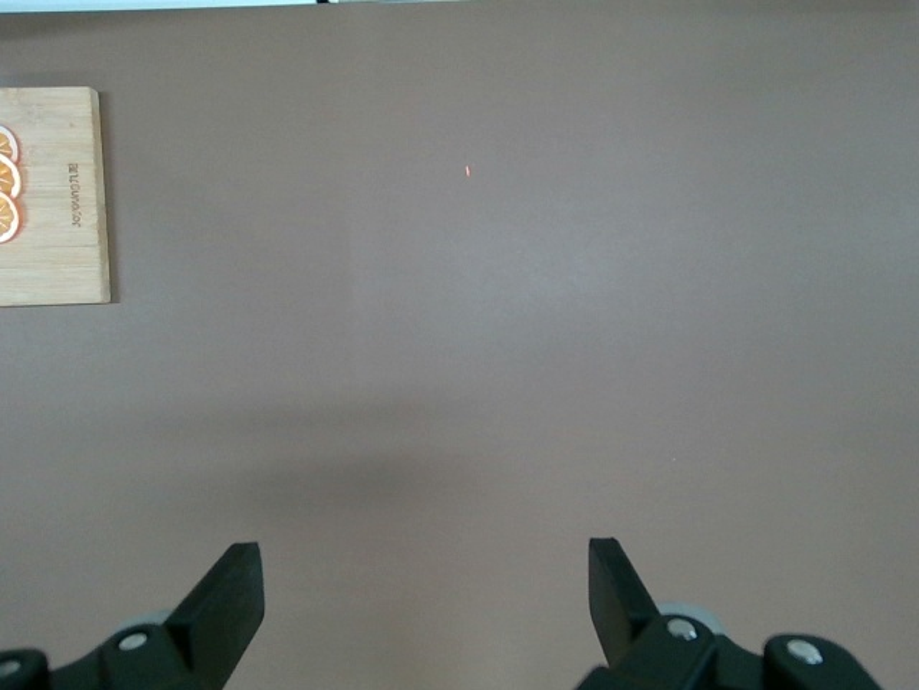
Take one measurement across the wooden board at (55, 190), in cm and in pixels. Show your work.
Real size ~ 23.7 cm
Opposite edges: (55, 88), (55, 304)
Size in pixels = 304 - 88 = 216 px
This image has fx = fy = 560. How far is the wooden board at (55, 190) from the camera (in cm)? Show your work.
Depth = focal length * real size / size in pixels = 560 * 23.7 / 216 = 61.4 cm
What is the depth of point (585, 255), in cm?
63.8
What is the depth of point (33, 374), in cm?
63.6
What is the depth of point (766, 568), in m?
0.661
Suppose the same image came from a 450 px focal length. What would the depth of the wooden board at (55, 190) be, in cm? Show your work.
Depth = focal length * real size / size in pixels = 450 * 23.7 / 216 = 49.4 cm
